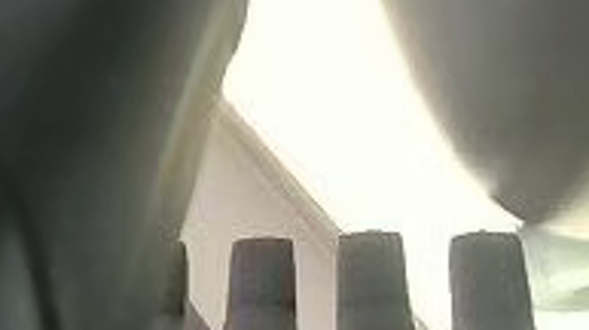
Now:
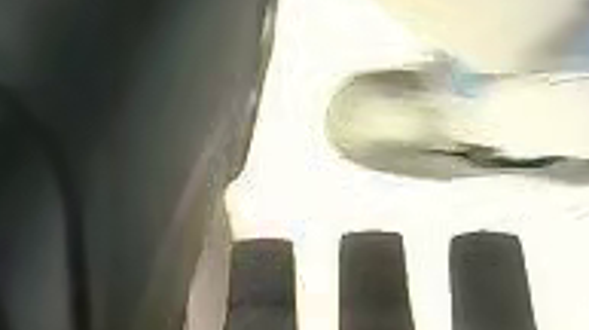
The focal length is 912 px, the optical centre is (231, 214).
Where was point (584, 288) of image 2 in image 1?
out of view
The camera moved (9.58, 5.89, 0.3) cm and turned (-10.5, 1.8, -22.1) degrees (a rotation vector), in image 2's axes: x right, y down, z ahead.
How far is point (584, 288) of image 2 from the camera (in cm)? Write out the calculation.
In image 1: out of view, so can't triangulate
Estimated depth ≈ 57.4 cm
